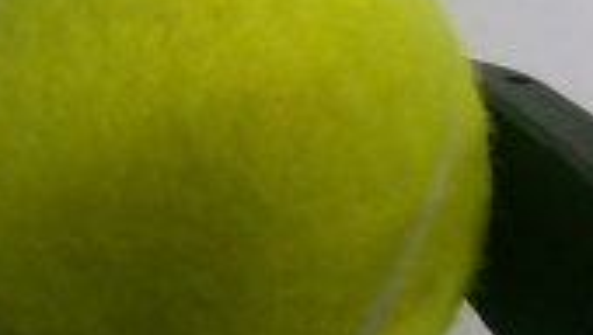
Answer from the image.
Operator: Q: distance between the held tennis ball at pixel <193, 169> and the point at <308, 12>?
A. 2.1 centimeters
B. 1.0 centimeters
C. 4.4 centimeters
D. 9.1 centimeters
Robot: A. 2.1 centimeters
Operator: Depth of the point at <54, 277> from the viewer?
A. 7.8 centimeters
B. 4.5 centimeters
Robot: A. 7.8 centimeters
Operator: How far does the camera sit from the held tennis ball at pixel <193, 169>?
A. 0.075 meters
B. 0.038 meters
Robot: A. 0.075 meters
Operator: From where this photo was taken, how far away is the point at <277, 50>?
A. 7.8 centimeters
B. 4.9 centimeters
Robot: A. 7.8 centimeters
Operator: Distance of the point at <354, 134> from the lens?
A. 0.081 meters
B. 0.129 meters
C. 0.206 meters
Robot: A. 0.081 meters
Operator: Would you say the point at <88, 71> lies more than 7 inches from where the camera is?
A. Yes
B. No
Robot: B. No
